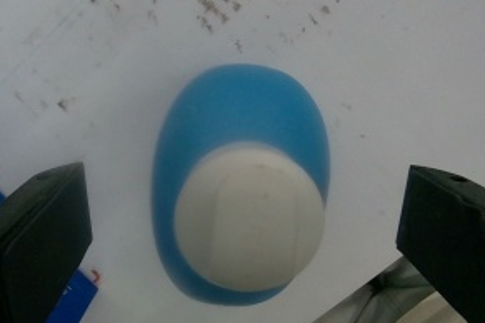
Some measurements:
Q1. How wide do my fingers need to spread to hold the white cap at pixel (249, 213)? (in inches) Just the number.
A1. 1.2

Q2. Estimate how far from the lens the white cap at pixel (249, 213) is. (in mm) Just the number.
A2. 70

